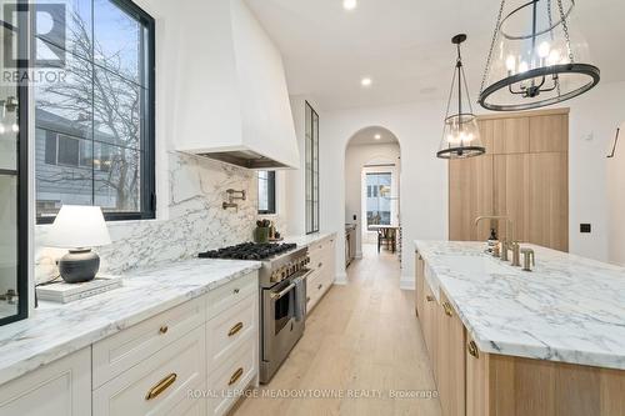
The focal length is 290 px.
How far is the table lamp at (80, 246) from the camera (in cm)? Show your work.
Edges: (76, 204), (76, 283)
Actual size: about 35.6 cm
Apparent size = 283 - 204 = 79 px
Distance = focal length * actual size / apparent size = 290 * 35.6 / 79 = 130.7 cm
